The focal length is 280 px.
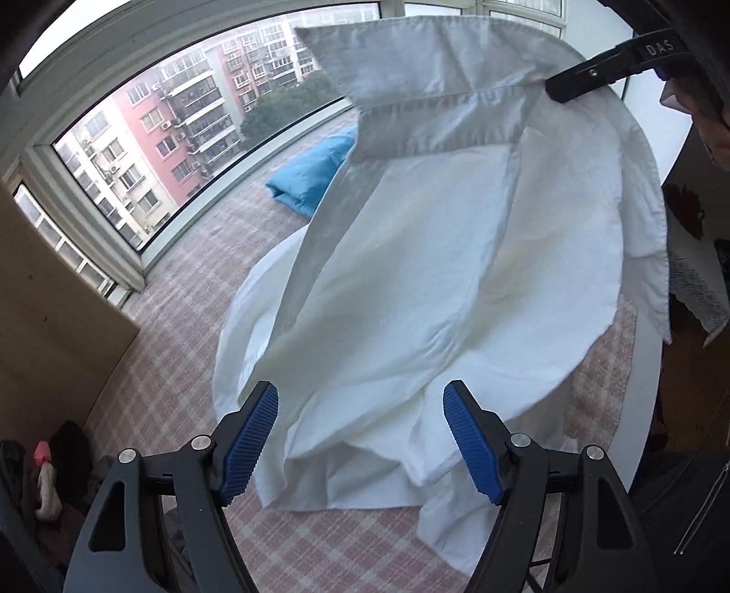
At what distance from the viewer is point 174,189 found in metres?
0.420

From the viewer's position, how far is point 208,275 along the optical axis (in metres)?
0.363

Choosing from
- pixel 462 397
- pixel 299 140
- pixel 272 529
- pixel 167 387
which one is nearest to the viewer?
pixel 462 397

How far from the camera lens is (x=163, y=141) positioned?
0.343 meters

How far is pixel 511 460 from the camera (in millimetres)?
66

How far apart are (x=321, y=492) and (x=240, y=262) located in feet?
1.002

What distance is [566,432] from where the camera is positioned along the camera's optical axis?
8.10 inches

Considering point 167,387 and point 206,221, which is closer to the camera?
point 167,387

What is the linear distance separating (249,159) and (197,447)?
1.858 ft

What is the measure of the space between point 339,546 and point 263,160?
2.043 ft

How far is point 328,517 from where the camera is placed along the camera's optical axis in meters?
0.210

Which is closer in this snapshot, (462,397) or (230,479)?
(230,479)

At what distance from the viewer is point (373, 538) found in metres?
0.196

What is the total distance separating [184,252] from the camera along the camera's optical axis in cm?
39.8

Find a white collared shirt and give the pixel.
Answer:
[434, 255]

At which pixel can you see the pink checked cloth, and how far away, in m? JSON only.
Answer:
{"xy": [191, 320], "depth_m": 0.332}

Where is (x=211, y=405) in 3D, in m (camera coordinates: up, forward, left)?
(-0.111, 0.274, 0.171)

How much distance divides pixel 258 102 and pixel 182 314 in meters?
0.448

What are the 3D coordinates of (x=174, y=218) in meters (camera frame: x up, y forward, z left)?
(0.171, 0.428, 0.355)
